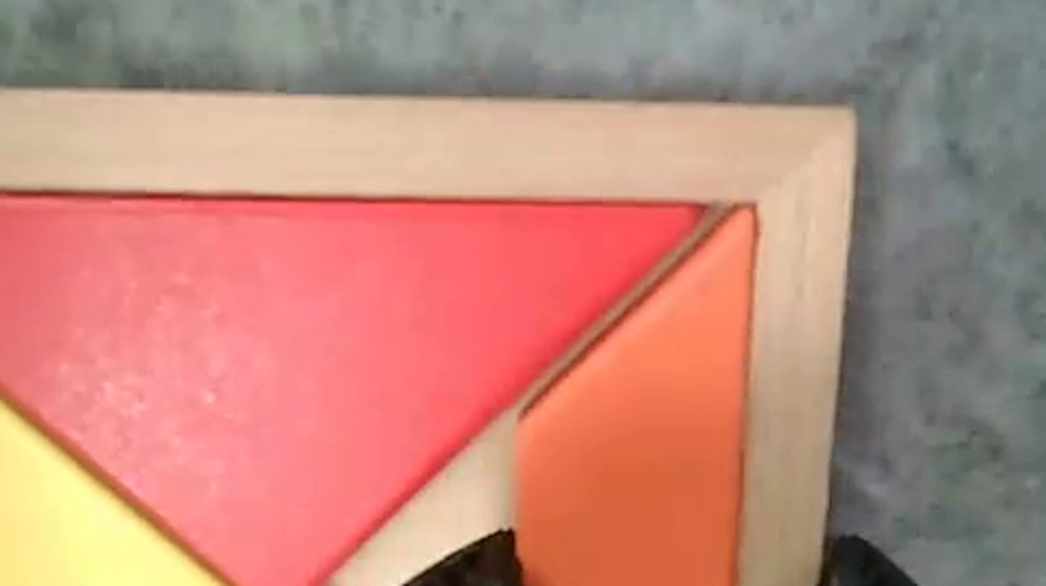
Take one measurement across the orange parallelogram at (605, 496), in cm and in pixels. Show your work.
True span ≈ 2.5 cm
Opposite edges: (518, 492), (741, 503)
Span in the image = √((741 - 518)² + (503 - 492)²) = 223 px
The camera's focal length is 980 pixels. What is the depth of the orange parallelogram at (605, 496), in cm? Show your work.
Depth = focal length × true span / span in the image = 980 × 2.5 / 223 = 11.0 cm
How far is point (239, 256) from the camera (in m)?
0.104
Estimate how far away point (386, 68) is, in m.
0.106
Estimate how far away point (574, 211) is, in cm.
10.3
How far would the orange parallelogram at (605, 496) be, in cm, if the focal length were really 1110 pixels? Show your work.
Depth = focal length × true span / span in the image = 1110 × 2.5 / 223 = 12.4 cm
